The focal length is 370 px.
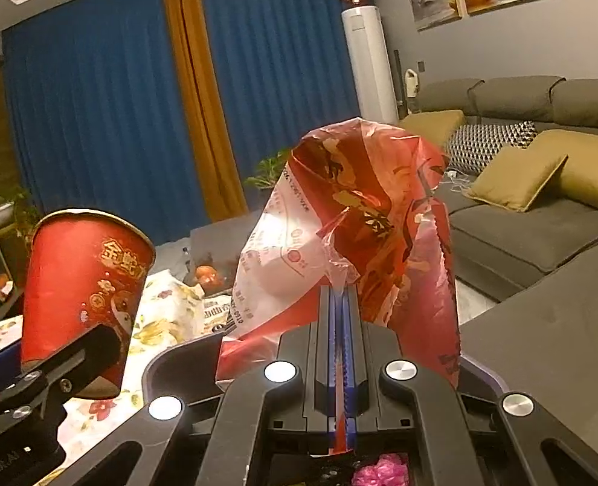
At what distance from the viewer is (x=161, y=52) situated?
2833 millimetres

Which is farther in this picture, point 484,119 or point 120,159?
point 120,159

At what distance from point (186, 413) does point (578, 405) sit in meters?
0.717

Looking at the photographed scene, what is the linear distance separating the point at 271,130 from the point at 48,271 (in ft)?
10.855

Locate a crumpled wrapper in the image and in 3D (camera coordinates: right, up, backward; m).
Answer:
[351,234], at (0.022, 0.003, -0.154)

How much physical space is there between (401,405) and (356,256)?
0.082 metres

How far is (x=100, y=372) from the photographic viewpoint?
5.35 inches

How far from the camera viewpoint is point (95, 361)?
0.134m

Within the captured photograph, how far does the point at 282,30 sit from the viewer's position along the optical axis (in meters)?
3.041

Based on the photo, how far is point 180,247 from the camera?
3148 mm

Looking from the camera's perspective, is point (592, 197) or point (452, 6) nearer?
point (592, 197)

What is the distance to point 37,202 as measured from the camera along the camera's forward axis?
283.6 cm

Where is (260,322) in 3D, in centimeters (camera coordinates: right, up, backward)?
(-1.7, -3.5, -16.1)

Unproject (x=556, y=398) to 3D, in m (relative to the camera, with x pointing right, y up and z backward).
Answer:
(0.467, -0.308, -0.532)

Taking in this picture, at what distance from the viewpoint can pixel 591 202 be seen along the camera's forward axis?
46.44 inches

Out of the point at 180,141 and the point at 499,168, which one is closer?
the point at 499,168

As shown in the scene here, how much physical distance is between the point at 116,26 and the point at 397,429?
3.629m

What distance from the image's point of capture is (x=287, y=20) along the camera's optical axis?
9.901 ft
